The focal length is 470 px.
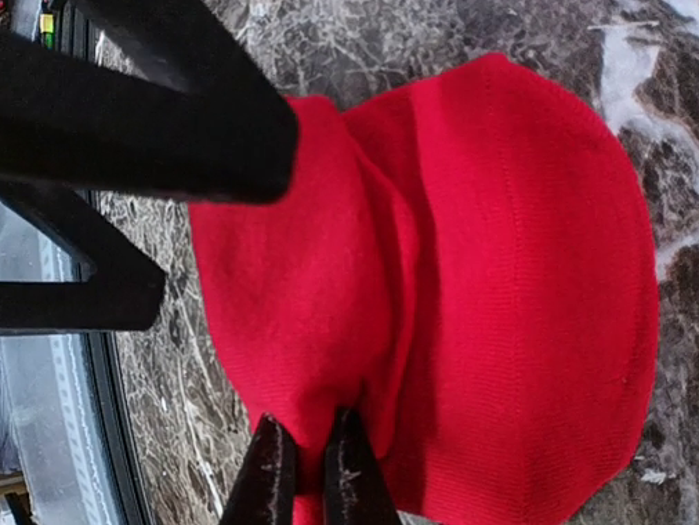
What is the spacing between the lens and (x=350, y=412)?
0.245ft

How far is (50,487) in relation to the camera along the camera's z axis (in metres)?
0.358

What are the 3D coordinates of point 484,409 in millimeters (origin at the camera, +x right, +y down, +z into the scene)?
(21, 23, 70)

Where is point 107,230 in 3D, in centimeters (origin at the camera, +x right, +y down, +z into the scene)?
(-5.0, -0.7, 8.9)

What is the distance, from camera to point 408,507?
0.265 feet

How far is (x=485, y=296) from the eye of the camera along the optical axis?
70 mm

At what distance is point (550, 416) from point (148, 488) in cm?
18.6

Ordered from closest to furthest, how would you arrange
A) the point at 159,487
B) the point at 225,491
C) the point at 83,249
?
the point at 83,249
the point at 225,491
the point at 159,487

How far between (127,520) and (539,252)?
0.253 metres

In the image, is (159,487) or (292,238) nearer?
(292,238)

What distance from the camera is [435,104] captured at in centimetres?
7.4

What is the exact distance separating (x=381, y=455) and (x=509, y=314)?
0.036 metres

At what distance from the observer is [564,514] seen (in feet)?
0.209

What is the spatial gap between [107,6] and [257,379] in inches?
2.42

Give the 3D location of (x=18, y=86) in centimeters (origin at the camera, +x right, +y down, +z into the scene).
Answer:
(-2.8, -1.5, 3.2)

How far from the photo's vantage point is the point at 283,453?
6.4 cm

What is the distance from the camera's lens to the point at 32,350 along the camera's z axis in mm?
324

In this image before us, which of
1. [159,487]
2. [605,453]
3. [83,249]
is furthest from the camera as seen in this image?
[159,487]

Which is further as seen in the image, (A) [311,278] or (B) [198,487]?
(B) [198,487]

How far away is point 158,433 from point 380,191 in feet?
0.475

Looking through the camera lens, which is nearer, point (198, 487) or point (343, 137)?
point (343, 137)

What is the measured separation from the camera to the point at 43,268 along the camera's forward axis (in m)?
0.269

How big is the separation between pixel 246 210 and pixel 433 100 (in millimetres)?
36
